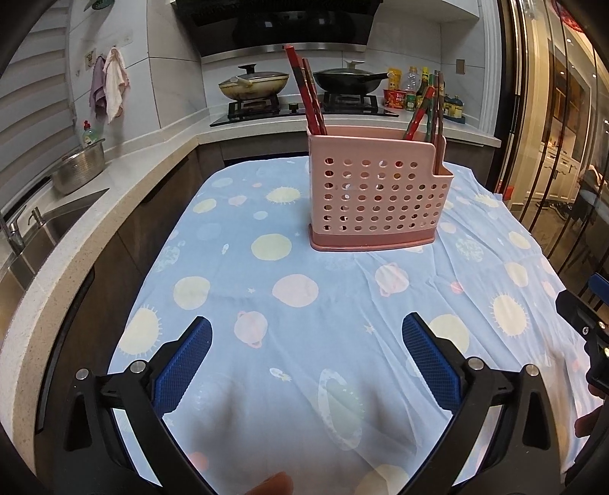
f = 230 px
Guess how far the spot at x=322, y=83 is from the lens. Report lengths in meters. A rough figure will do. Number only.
0.86
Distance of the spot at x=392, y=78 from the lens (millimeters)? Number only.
1029
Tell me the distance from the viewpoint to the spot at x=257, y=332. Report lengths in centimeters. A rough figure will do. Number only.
21
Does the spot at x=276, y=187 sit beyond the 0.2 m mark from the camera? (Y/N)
Y
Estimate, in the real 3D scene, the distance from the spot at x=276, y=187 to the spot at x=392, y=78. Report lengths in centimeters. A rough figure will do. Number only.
119
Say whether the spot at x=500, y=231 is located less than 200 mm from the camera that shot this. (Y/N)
N
